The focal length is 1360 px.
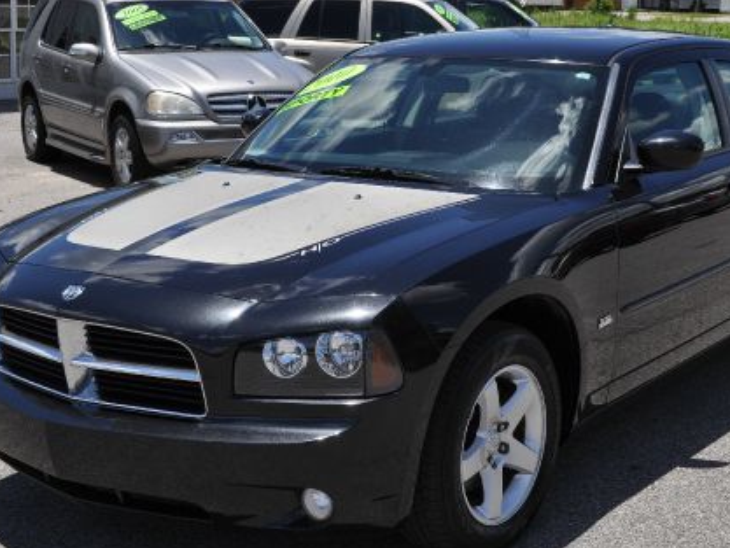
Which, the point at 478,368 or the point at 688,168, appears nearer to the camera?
the point at 478,368

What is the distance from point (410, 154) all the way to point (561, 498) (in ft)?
4.47

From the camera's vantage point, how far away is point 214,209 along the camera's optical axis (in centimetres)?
462

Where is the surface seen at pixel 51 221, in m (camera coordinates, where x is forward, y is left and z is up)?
(4.80, 1.10, 0.18)

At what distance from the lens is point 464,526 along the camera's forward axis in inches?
157

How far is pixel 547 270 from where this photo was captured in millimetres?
4279

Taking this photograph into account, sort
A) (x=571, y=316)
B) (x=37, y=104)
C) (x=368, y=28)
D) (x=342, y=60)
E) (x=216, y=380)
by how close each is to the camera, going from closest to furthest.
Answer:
(x=216, y=380) → (x=571, y=316) → (x=342, y=60) → (x=37, y=104) → (x=368, y=28)

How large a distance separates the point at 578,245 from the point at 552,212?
141mm

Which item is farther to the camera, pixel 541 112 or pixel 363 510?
pixel 541 112

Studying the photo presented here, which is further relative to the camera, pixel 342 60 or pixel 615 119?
pixel 342 60

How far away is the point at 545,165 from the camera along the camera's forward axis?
483 cm

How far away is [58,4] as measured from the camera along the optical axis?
1367 cm

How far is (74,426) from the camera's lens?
152 inches

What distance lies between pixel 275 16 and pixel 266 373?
13.9 metres

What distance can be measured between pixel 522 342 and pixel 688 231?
1345 mm

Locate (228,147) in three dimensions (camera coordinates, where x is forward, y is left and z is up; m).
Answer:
(11.25, 1.13, 1.04)

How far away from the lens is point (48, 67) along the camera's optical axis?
1333 centimetres

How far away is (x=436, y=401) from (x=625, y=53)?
2048 mm

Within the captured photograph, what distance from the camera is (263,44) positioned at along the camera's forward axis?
42.4 feet

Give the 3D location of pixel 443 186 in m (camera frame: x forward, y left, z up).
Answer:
(4.76, -0.28, 0.31)

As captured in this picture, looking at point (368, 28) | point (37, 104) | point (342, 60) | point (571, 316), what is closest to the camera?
point (571, 316)

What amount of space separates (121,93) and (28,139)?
2845 millimetres

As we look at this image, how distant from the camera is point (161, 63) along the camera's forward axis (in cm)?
1178
